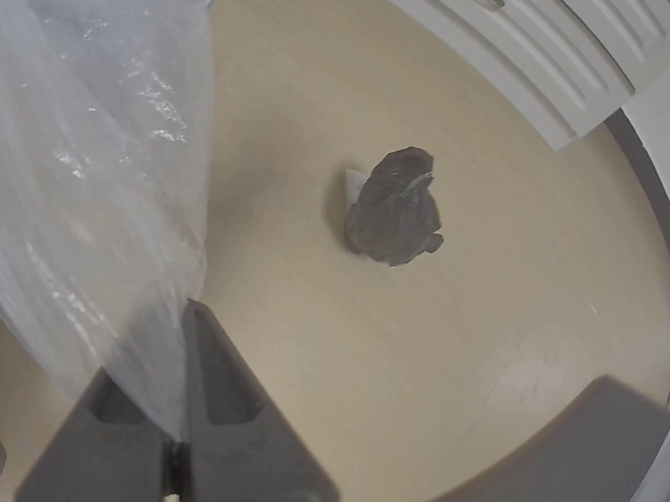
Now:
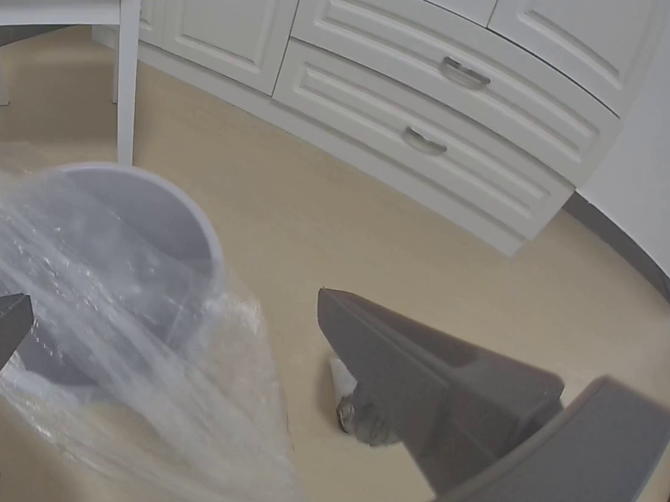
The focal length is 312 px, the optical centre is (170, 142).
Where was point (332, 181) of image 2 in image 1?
[377, 19]
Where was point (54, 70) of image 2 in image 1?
out of view
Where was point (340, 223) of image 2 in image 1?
[379, 56]
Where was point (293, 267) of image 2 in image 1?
[320, 82]
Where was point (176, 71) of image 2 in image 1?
out of view
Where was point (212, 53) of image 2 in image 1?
out of view
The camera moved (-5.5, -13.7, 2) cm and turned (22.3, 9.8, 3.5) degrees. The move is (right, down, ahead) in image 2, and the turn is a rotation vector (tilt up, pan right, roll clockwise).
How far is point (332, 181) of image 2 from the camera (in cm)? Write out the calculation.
Match in image 1: (377, 19)
Lens distortion: too large to triangulate
Depth ≈ 71.3 cm
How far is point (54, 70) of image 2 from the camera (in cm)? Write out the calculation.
Match in image 1: out of view, so can't triangulate
Depth ≈ 100.7 cm
